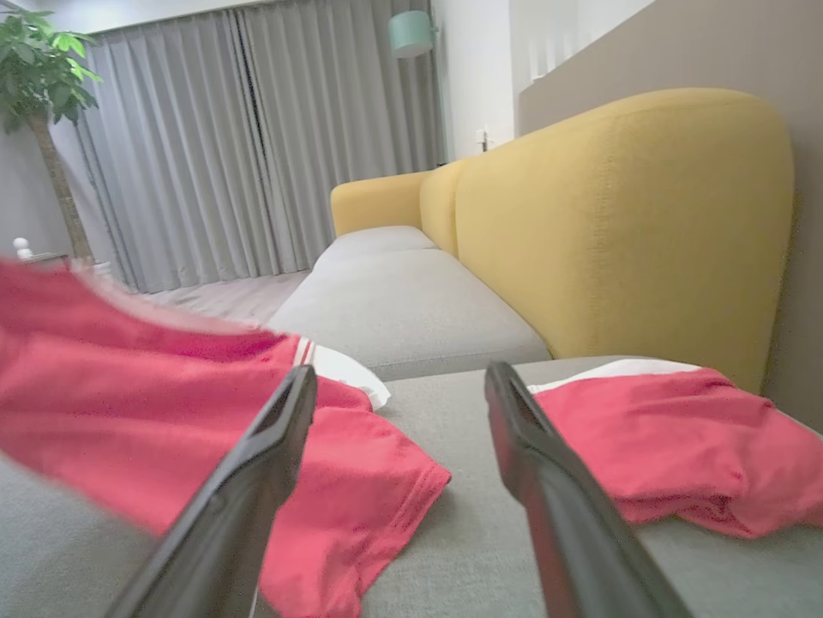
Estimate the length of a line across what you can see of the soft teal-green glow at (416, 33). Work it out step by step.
Physical span ~ 28.6 cm
Opposite edges: (390, 37), (432, 31)
Span in the image = sqrt((432 - 390)**2 + (37 - 31)**2) = 42 px
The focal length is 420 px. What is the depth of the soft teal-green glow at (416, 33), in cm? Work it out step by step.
Depth = focal length * physical span / span in the image = 420 * 28.6 / 42 = 286.0 cm
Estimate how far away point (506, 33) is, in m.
1.648
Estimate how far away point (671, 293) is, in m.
0.585
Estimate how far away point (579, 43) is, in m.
1.594
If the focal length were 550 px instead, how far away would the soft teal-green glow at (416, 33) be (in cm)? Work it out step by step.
Depth = focal length * physical span / span in the image = 550 * 28.6 / 42 = 374.5 cm
